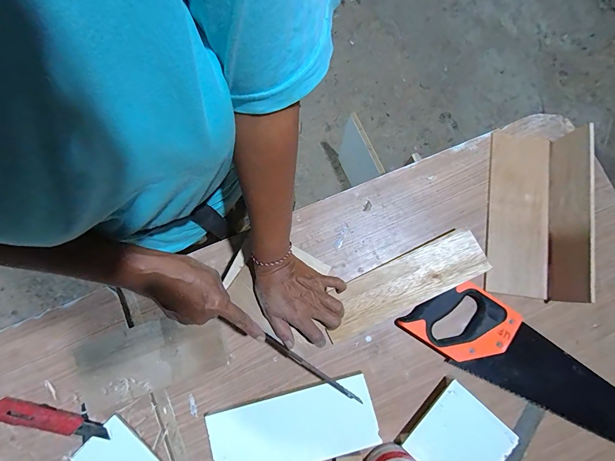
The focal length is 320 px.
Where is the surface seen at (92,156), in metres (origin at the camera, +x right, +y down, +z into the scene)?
(-0.130, -0.044, 0.191)

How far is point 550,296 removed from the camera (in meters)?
0.48

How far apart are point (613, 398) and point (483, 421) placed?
0.21 metres

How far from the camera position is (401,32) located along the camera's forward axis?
1451 mm

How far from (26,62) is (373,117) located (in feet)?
4.48

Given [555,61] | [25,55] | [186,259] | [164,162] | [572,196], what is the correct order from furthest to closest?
[555,61] > [572,196] > [186,259] > [164,162] > [25,55]

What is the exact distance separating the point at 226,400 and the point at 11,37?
0.47m

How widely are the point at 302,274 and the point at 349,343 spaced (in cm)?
15.3

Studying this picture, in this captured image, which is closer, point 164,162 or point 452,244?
point 164,162

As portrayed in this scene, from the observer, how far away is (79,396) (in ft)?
1.51

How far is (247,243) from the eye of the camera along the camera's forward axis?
43.3 cm

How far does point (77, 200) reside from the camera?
0.698ft

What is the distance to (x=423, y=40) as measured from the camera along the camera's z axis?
1.45 m

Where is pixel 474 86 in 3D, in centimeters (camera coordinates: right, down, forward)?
(73.8, -63.5, 139.7)

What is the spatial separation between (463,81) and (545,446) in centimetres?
139.5

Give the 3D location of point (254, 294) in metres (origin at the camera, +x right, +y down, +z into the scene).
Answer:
(-0.069, 0.084, 0.417)

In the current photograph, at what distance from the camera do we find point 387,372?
1.550 feet

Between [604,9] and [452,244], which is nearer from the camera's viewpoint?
[452,244]

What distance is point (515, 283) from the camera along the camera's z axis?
493 millimetres

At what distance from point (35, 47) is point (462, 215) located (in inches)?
20.99

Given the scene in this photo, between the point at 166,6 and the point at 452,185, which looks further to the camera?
the point at 452,185

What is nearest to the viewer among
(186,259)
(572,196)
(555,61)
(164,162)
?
(164,162)

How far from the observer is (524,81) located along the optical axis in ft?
4.59
